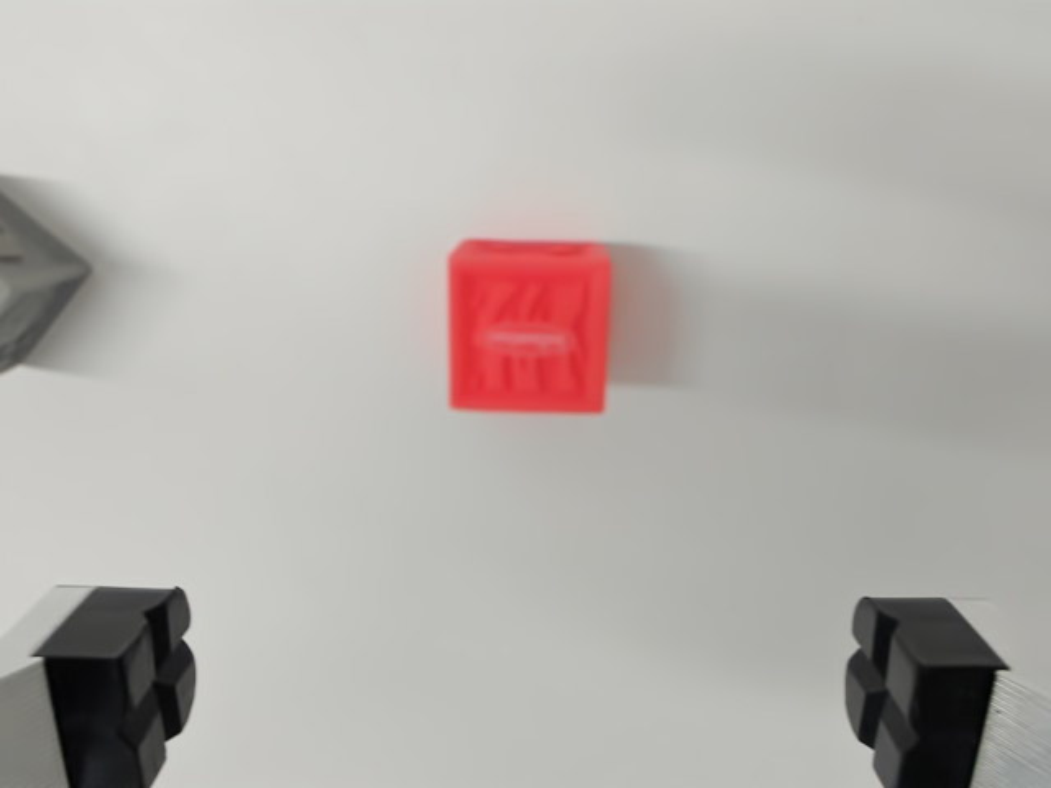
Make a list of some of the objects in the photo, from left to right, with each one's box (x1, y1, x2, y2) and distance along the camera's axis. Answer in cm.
1. gray cube: [0, 192, 90, 373], 29.9 cm
2. red cube: [450, 240, 611, 412], 27.9 cm

